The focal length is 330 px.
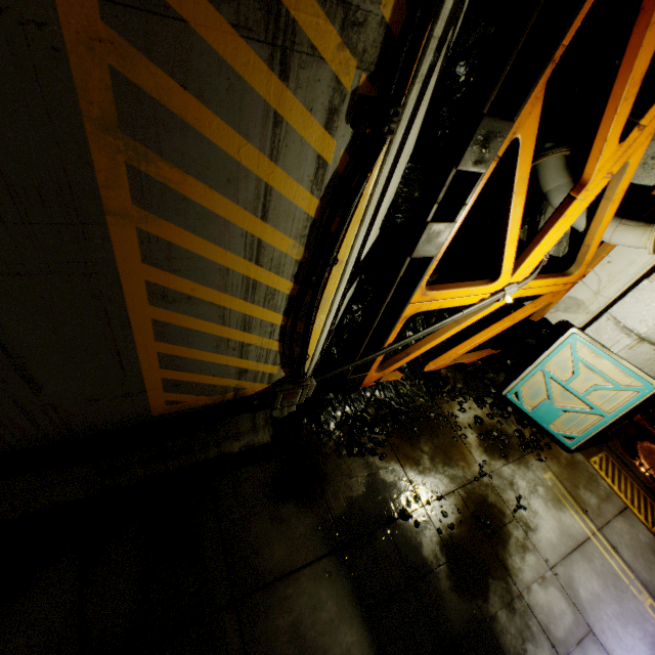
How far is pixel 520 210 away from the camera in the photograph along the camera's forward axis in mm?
4168

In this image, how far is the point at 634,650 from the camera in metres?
4.63

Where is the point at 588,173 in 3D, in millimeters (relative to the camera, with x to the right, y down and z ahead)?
(3434, -2023, 4301)

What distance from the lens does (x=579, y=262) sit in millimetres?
6258

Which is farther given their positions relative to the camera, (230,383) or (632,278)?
(632,278)

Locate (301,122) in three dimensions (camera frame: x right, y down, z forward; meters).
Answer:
(-0.18, -1.45, 2.32)

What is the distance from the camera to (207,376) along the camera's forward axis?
404 centimetres

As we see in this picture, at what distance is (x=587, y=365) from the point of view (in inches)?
242

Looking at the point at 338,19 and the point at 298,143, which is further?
the point at 298,143

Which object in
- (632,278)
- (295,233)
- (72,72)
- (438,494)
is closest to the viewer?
(72,72)

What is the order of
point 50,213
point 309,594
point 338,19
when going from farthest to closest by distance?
point 309,594 > point 50,213 > point 338,19

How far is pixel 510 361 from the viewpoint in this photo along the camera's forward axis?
8.05 metres

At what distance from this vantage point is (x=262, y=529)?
14.7 feet

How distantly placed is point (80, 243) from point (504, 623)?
657 centimetres

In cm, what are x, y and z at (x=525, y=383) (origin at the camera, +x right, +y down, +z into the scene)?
(418, 118, 691)

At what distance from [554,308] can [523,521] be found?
448 cm

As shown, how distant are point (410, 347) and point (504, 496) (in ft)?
9.96

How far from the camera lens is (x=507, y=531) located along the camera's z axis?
17.5 feet

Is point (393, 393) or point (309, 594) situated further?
point (393, 393)

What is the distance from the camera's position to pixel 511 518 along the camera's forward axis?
217 inches

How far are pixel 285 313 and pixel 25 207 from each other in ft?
7.53

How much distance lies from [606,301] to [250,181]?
7.31m

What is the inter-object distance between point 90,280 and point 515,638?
21.4 feet
